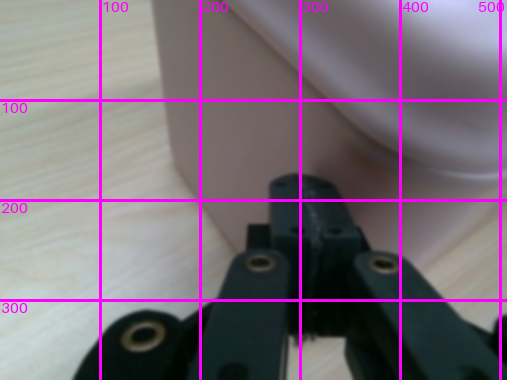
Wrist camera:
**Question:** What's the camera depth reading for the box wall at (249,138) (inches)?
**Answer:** 5.1 inches

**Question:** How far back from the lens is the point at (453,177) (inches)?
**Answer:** 2.9 inches

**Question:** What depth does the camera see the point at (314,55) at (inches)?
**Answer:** 3.0 inches

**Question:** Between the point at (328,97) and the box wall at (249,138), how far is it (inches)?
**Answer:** 2.1 inches

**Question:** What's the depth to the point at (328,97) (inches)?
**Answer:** 3.1 inches

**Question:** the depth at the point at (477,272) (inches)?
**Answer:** 8.0 inches

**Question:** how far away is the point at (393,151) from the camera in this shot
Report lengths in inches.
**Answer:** 2.9 inches

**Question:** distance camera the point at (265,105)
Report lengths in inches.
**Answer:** 4.1 inches

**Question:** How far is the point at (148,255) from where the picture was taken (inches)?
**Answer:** 7.6 inches

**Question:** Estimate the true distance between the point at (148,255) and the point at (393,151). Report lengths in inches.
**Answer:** 5.9 inches

